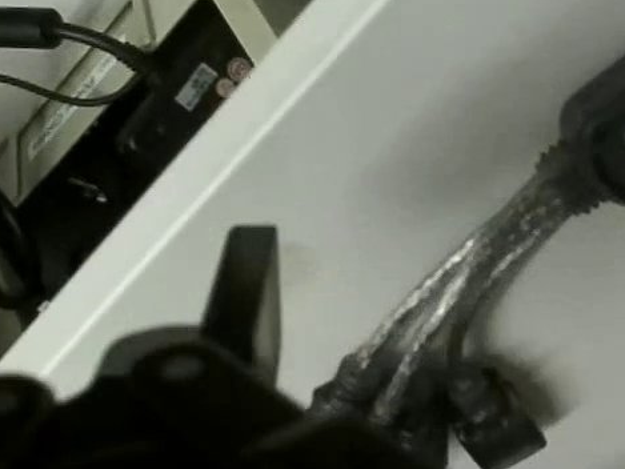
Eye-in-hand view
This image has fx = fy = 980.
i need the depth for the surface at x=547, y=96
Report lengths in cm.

18.5cm

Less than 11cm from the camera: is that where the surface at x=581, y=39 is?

no

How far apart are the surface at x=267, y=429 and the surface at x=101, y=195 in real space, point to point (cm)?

39.8cm

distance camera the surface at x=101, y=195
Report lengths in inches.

19.0in

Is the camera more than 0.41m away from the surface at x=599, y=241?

no

